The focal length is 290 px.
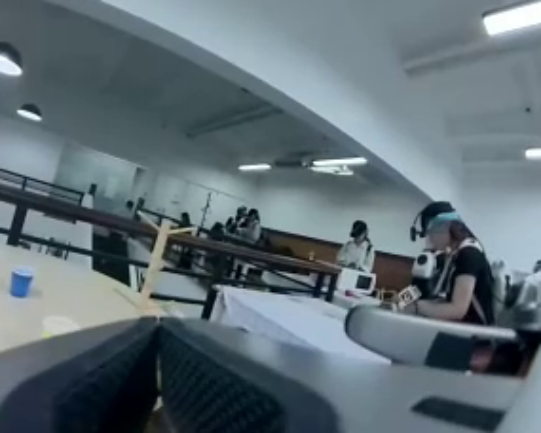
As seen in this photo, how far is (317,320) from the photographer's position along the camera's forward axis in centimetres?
160.0

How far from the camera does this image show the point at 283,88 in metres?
2.083

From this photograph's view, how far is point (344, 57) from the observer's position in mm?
2703

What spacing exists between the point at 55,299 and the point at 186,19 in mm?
1731

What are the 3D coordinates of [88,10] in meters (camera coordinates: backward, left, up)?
(-1.169, 0.974, 1.221)

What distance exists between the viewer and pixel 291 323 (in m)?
1.381

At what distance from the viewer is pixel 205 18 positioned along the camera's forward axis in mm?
1603

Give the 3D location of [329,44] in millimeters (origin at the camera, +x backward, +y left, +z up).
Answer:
(-2537, -644, 1569)

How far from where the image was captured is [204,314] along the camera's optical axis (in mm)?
1866

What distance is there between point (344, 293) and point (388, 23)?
2953 millimetres

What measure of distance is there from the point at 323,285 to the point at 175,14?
2680 mm

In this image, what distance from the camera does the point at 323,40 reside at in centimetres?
247.8

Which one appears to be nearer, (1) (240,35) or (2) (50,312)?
(2) (50,312)

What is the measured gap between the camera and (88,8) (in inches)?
45.44

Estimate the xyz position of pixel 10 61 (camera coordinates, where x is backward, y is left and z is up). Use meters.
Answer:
(-1.776, 2.474, 1.554)

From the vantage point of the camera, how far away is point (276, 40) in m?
2.050

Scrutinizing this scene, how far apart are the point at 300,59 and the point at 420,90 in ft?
8.344

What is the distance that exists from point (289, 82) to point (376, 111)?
138.1cm

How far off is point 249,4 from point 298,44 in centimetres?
54.8
